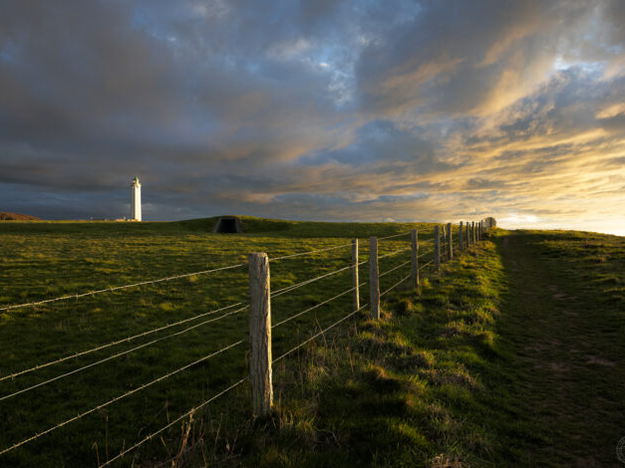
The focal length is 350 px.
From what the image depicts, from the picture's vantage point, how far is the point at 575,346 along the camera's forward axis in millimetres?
7737

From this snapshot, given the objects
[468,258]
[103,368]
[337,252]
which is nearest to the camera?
[103,368]

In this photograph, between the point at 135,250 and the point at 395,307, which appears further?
the point at 135,250

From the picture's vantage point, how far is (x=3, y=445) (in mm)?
4535

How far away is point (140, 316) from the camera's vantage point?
33.4 ft

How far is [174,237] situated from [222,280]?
22189 millimetres

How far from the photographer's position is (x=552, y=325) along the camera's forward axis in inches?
362

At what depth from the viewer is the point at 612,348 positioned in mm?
7525

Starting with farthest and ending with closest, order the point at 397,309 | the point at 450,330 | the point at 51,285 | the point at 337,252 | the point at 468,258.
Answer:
the point at 337,252, the point at 468,258, the point at 51,285, the point at 397,309, the point at 450,330

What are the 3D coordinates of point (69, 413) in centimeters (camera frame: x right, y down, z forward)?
(-372, 275, 528)

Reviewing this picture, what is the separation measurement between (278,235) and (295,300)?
30223 mm

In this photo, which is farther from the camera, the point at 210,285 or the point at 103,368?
the point at 210,285

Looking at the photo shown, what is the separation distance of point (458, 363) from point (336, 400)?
271cm

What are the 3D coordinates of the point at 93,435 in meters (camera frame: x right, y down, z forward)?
(-2.99, 2.76, 4.73)

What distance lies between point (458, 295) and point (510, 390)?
5.74 metres

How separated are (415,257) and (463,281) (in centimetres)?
247

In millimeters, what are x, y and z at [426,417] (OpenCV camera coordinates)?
(1441, 2342, 4543)

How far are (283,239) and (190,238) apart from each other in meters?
8.98

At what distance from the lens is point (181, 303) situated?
11639mm

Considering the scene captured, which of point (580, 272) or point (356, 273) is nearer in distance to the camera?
point (356, 273)

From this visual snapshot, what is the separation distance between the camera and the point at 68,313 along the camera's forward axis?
410 inches

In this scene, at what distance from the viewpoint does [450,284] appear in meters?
13.0

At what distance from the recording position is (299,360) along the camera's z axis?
646 centimetres
